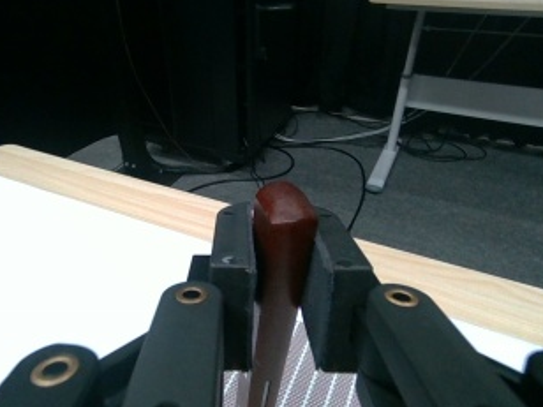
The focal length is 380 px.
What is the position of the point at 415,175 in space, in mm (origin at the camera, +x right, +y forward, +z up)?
(662, 1850, 131)

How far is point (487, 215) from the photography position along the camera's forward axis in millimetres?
1620

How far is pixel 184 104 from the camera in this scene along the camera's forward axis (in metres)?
1.54

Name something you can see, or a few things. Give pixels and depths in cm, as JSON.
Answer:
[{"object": "brown-handled utensil", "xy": [282, 233], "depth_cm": 8.4}]

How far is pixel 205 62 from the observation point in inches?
56.21

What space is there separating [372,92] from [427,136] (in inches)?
15.16

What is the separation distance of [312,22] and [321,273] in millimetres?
2220

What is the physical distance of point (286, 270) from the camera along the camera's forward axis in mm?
89

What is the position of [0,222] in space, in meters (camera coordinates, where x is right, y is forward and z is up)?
(-0.297, 0.393, -0.021)

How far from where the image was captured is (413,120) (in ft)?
7.16

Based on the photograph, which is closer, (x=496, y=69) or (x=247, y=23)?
(x=247, y=23)

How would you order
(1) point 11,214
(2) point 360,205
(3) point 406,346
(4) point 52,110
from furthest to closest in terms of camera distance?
(2) point 360,205 → (4) point 52,110 → (1) point 11,214 → (3) point 406,346

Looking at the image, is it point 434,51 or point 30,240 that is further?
point 434,51

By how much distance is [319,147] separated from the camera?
203.3 cm

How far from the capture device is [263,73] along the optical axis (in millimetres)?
1573

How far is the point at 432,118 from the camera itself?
2.15 meters

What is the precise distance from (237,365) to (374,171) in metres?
1.78

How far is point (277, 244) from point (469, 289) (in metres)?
0.34
